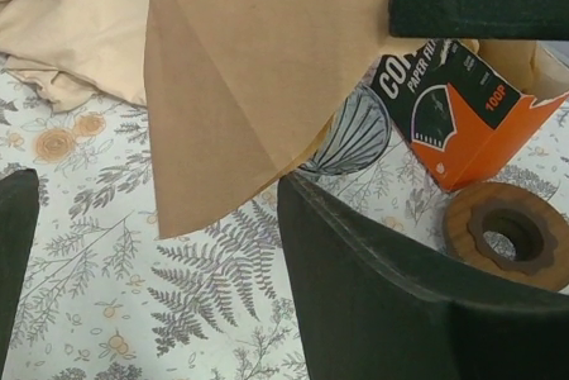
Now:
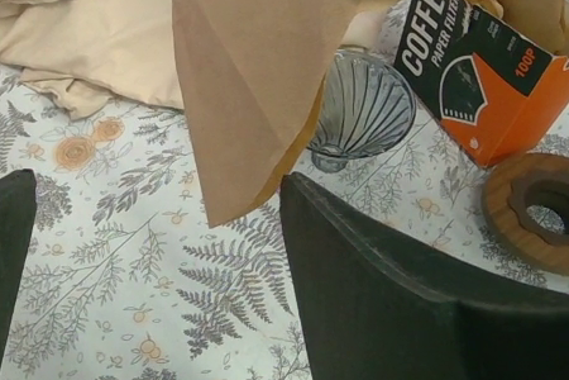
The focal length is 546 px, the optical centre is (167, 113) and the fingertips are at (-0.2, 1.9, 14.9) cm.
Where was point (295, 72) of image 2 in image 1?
[300, 100]
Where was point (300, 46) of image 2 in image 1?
[309, 76]
